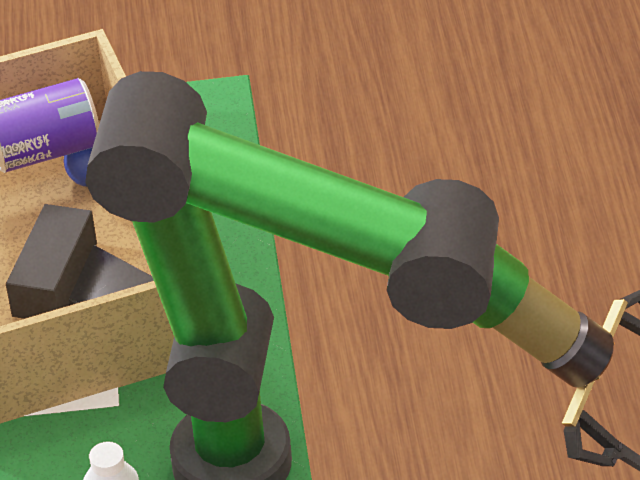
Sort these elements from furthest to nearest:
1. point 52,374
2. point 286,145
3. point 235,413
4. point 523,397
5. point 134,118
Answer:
1. point 286,145
2. point 523,397
3. point 52,374
4. point 235,413
5. point 134,118

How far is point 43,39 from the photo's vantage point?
13.930 feet

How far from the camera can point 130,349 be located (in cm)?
237.1

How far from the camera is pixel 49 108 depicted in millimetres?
2512

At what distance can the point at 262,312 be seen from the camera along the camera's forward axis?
2.213 meters

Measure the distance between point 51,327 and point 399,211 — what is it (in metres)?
0.438

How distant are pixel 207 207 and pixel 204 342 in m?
0.167

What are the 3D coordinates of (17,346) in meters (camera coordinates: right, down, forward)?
(-0.289, 0.102, 2.314)

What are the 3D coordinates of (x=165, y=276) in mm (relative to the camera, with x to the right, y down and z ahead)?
(-134, 32, 2105)

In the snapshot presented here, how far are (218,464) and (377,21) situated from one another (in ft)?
6.764

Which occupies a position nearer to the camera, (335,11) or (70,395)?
(70,395)

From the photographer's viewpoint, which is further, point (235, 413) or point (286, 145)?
point (286, 145)

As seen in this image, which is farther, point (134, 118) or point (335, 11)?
point (335, 11)

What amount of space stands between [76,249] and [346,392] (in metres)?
1.186

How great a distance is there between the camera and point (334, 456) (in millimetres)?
3519

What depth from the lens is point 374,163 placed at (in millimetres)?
3971

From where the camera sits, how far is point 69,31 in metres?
4.258

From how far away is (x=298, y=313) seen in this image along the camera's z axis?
3.732 meters

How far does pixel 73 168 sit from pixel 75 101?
90mm

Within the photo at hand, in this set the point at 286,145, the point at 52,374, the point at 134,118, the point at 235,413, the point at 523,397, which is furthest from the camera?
the point at 286,145

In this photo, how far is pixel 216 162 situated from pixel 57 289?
18.51 inches

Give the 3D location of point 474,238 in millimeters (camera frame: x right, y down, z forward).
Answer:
(129, -1, 2032)

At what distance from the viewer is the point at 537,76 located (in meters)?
4.108
